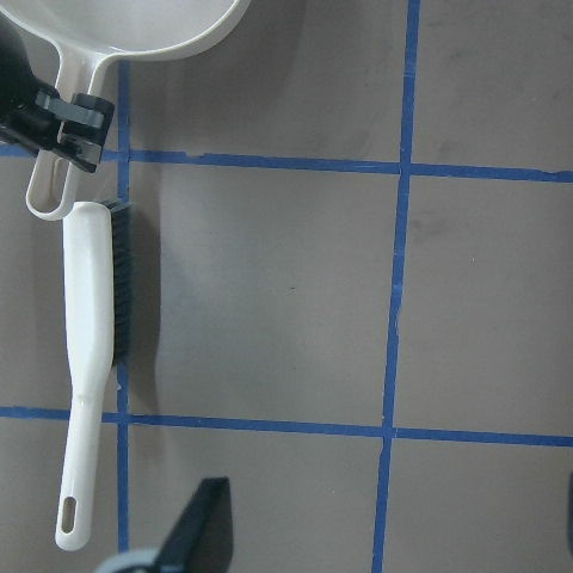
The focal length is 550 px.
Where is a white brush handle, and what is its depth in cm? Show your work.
Position in the image: (88, 279)
Opposite edges: (81, 546), (90, 204)
Span in pixels = √((90 - 81)² + (546 - 204)²) = 342 px
Physical span ≈ 27.2 cm
Depth = focal length · physical span / span in pixels = 550 · 27.2 / 342 = 43.7 cm
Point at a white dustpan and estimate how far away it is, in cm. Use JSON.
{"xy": [92, 32], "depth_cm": 46.3}
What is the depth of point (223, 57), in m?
0.467
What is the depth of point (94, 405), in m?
0.451
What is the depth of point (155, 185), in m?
0.481
